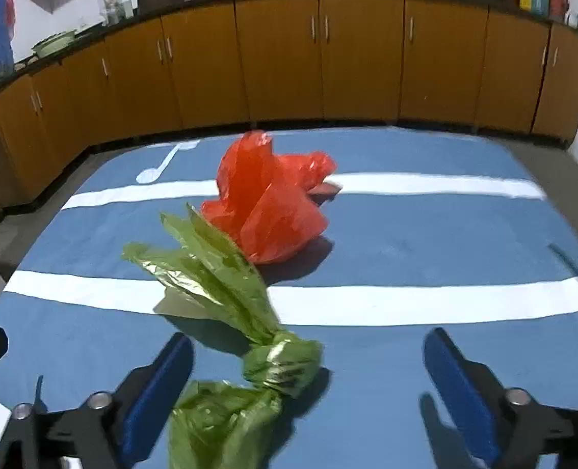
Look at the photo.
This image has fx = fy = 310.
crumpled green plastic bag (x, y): x=283, y=362
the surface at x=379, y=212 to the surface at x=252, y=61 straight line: 1.366 m.
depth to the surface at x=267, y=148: 0.164 m.
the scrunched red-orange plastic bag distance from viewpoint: 0.172 m.
